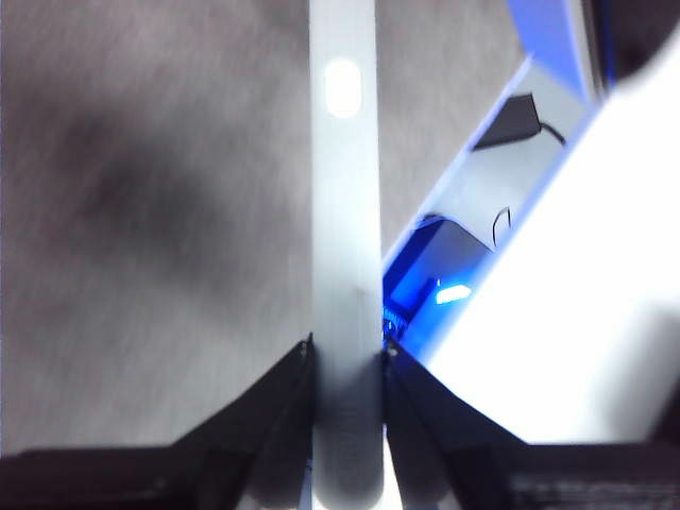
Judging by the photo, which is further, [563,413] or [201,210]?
[563,413]

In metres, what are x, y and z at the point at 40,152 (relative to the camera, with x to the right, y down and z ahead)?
(-0.153, -0.052, 0.242)

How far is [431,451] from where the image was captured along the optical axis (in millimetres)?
82

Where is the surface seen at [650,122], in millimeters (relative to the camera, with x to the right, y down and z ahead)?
(187, -82, 299)

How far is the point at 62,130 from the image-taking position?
24.5 centimetres

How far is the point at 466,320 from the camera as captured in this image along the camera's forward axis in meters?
0.28

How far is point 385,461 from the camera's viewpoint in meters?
0.12

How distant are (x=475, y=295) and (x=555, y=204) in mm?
76

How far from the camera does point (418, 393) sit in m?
0.10

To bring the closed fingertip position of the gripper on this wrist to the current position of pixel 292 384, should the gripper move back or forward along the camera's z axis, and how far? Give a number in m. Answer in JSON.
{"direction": "back", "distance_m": 0.030}

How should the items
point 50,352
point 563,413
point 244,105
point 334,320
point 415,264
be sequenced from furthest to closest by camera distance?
1. point 415,264
2. point 563,413
3. point 244,105
4. point 50,352
5. point 334,320

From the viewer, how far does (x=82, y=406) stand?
23.4 cm

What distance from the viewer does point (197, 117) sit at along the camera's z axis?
0.843 ft

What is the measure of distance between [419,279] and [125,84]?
0.76 metres

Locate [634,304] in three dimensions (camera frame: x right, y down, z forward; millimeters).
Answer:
(176, 30, 298)

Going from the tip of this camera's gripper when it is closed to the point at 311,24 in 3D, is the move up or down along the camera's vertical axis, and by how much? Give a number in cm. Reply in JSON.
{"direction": "up", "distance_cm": 8.4}

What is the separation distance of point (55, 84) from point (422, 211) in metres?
0.20

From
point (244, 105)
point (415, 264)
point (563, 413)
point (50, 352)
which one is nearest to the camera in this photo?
point (50, 352)

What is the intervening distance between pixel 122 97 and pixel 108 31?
36 millimetres

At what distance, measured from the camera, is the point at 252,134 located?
0.857 feet

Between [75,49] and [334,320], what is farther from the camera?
[75,49]

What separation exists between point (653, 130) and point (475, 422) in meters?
0.29

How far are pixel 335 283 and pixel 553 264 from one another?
21.5 centimetres

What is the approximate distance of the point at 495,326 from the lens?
0.919ft

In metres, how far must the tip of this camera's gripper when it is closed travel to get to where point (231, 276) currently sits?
0.14

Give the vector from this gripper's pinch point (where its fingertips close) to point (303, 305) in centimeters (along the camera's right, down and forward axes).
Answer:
(-2.4, 0.0, 12.5)

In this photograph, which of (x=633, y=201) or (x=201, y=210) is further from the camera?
(x=633, y=201)
